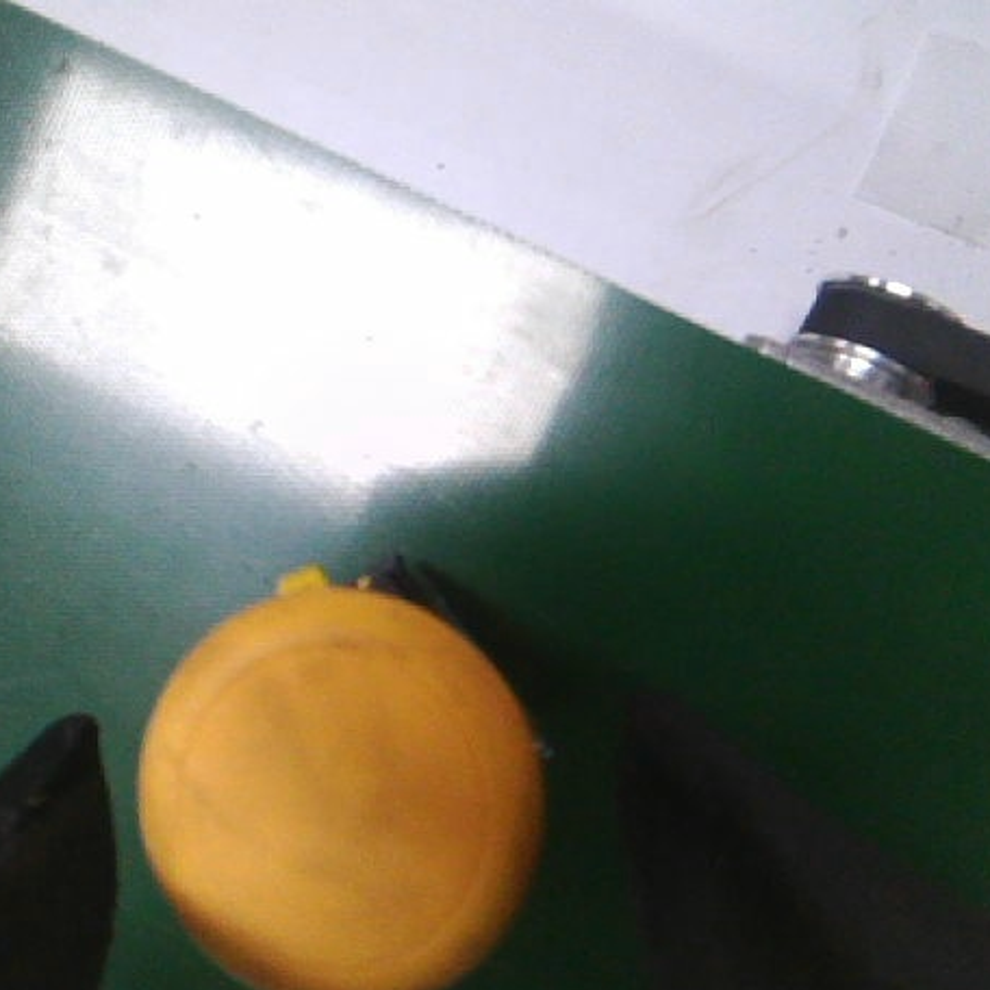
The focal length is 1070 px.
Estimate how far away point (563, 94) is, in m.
0.24
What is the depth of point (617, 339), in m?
0.17
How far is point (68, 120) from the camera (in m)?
0.18
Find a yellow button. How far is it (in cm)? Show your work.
Pixel: (341, 787)
Edges: (193, 651), (489, 947)
Size in pixels = sqrt((489 - 193)**2 + (947 - 651)**2) = 419 px
Physical size ~ 4.3 cm
Depth = focal length * physical size / size in pixels = 1070 * 4.3 / 419 = 11.0 cm
